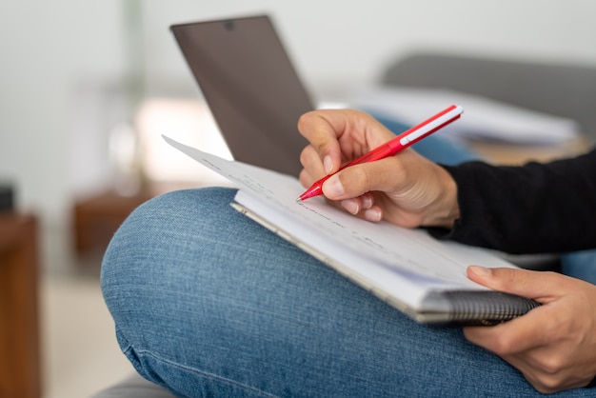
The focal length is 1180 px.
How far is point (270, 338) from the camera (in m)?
0.855
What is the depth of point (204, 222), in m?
0.875
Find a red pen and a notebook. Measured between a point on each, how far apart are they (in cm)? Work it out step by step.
Red pen: at (395, 145), depth ≈ 93.2 cm
Notebook: at (373, 248), depth ≈ 79.9 cm
Difference in the image plane ≈ 8.1 cm
Depth difference = 93.2 − 79.9 = 13.3 cm
Total distance = √(difference in the image plane² + depth difference²) = √(8.1² + 13.3²) = 15.6 cm
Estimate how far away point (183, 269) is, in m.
0.854
